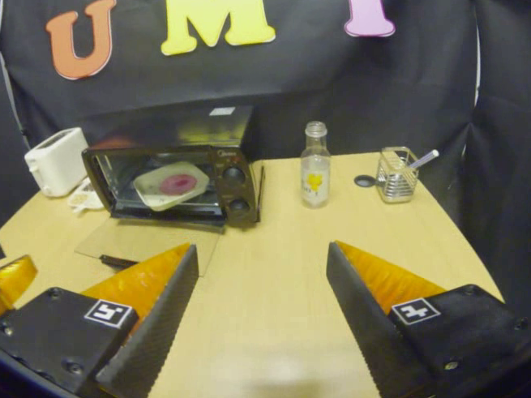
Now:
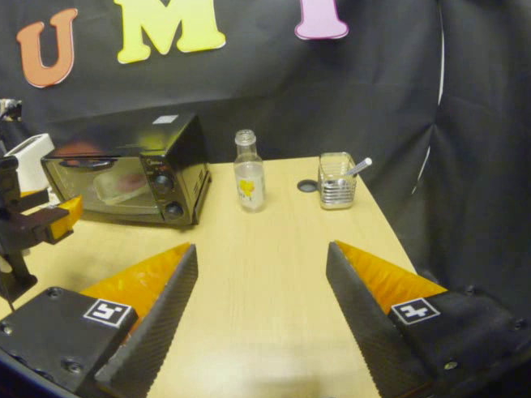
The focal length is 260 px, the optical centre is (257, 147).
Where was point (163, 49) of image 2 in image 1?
[210, 42]
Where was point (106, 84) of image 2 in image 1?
[147, 76]
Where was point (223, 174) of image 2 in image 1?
[276, 170]
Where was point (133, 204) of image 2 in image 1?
[187, 201]
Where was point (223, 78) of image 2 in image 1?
[274, 72]
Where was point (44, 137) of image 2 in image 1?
[76, 131]
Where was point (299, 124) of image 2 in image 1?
[348, 120]
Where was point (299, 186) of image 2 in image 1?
[356, 181]
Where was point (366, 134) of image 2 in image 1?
[409, 132]
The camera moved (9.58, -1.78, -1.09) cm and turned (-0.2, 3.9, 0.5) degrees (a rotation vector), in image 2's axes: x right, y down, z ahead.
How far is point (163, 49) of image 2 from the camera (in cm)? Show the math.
Same point in image 1: (210, 42)
Lens distortion: too large to triangulate
Estimated depth ~ 69.3 cm
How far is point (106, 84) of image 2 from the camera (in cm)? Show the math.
Same point in image 1: (147, 76)
Lens distortion: too large to triangulate
Estimated depth ~ 72.1 cm
